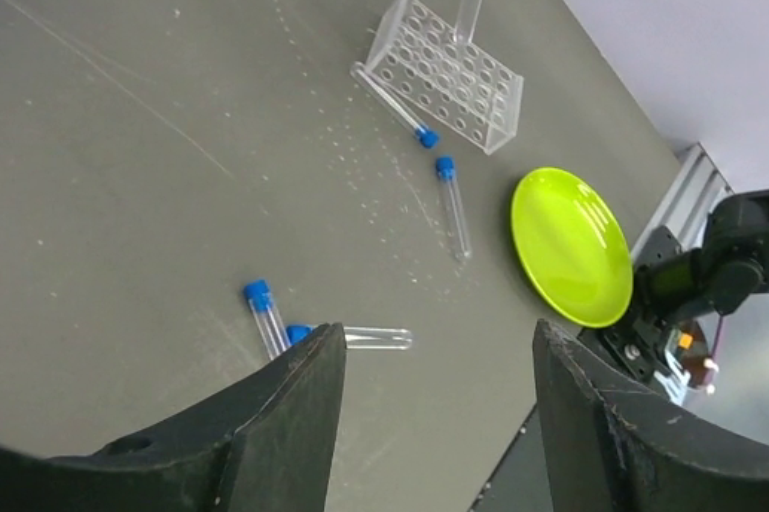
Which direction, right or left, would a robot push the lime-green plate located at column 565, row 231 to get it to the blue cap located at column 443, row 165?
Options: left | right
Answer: left
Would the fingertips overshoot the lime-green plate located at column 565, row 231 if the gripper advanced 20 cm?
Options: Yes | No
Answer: No
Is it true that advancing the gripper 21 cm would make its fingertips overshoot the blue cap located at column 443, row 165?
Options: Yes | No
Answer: No
